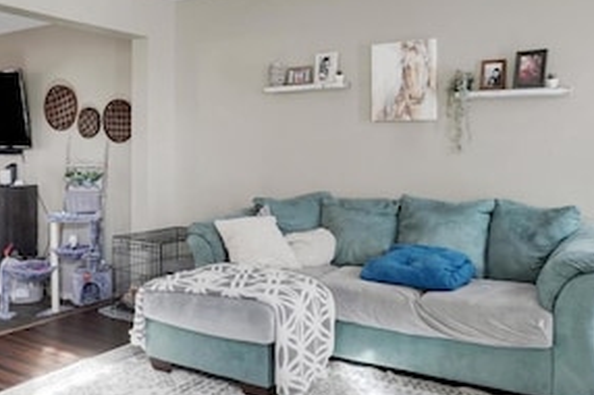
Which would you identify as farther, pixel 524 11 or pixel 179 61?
pixel 179 61

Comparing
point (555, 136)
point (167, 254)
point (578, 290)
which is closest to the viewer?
point (578, 290)

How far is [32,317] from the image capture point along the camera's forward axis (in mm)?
4481

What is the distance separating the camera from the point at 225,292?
3207 mm

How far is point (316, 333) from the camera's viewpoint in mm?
3329

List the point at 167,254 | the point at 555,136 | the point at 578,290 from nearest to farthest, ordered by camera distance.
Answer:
the point at 578,290 < the point at 555,136 < the point at 167,254

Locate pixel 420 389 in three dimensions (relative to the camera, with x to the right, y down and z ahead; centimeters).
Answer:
(62, 101, 338)

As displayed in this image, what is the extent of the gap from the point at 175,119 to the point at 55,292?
1830 mm

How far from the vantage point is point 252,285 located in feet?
10.6

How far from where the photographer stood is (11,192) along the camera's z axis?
5409mm

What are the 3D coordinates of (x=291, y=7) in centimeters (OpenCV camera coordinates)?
(-6, -153, 467)

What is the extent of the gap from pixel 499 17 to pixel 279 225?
6.61 ft

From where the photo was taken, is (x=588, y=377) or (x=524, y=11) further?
(x=524, y=11)

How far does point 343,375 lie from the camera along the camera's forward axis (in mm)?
3508

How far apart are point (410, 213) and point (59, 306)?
2.89m

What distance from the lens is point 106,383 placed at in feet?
10.5

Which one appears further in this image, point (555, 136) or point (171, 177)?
point (171, 177)

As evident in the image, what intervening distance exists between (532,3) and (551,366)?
2.21m

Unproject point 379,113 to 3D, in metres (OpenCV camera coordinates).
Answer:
(0.56, -0.62, 4.39)

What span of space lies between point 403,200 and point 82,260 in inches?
105

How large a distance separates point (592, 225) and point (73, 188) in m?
3.96

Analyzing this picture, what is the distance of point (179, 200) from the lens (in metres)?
5.30

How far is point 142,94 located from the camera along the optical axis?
4943 mm
